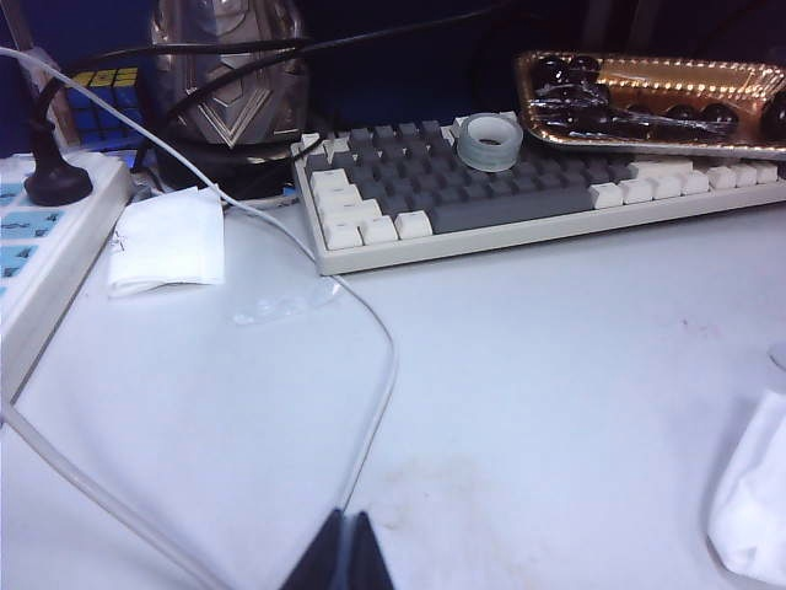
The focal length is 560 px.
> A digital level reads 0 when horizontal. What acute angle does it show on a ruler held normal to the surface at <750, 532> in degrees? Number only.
90
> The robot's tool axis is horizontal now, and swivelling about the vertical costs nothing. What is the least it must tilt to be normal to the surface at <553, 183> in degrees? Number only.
83
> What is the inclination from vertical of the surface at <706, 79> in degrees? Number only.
26
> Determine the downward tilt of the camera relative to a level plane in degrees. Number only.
37
